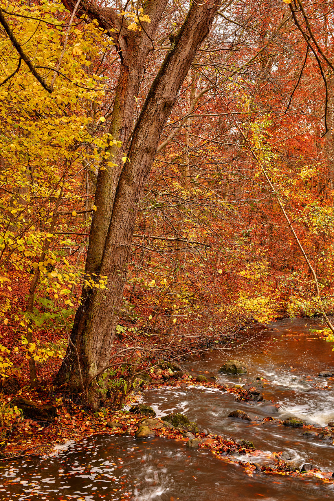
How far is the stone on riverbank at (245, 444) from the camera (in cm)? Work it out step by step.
Edges: (235, 440), (254, 447)
Actual span: about 36.6 cm
Apparent span = sqrt((254 - 235)^2 + (447 - 440)^2) = 20 px
Focal length: about 360 px
Distance = focal length * actual span / apparent span = 360 * 36.6 / 20 = 658.8 cm
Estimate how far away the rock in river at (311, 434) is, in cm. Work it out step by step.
Edges: (303, 432), (318, 435)
Actual span: about 31.7 cm
Apparent span = sqrt((318 - 303)^2 + (435 - 432)^2) = 15 px
Distance = focal length * actual span / apparent span = 360 * 31.7 / 15 = 760.8 cm
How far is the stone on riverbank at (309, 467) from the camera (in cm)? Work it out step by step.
Edges: (300, 470), (317, 467)
Actual span: about 28.8 cm
Apparent span = sqrt((317 - 300)^2 + (470 - 467)^2) = 17 px
Distance = focal length * actual span / apparent span = 360 * 28.8 / 17 = 609.9 cm
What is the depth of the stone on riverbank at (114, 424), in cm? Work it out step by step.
Edges: (106, 424), (123, 426)
Actual span: about 29.1 cm
Apparent span = sqrt((123 - 106)^2 + (426 - 424)^2) = 17 px
Distance = focal length * actual span / apparent span = 360 * 29.1 / 17 = 616.2 cm
